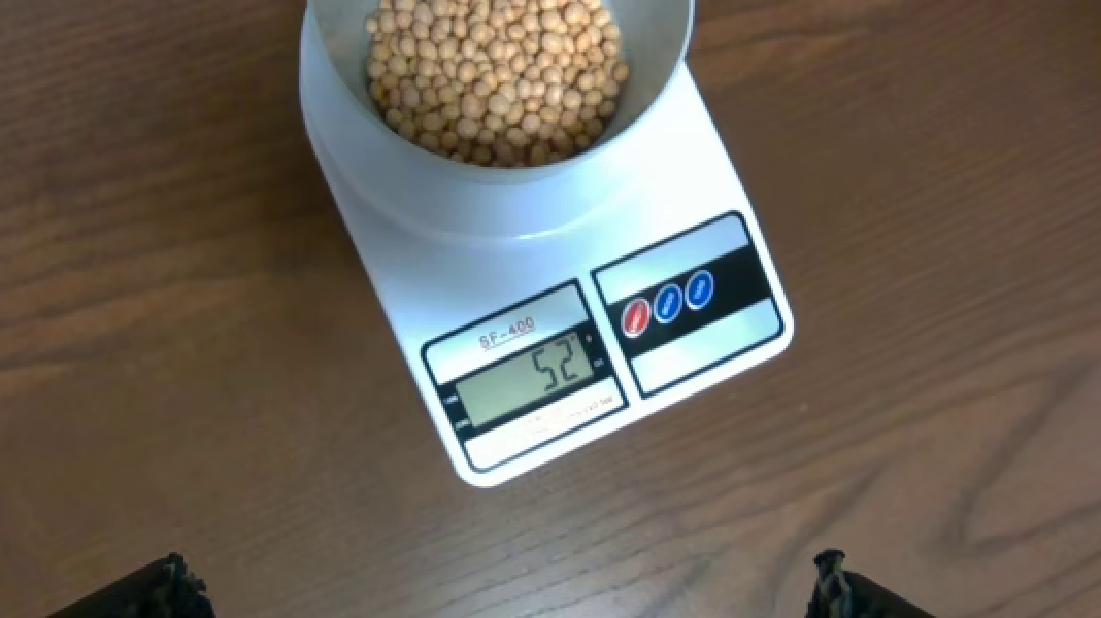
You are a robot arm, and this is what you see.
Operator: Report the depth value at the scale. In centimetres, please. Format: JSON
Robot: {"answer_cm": 26.4}
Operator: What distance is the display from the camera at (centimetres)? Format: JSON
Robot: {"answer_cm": 26.3}
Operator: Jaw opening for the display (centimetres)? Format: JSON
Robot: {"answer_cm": 1.9}
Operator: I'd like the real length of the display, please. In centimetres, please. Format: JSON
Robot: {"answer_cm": 5.2}
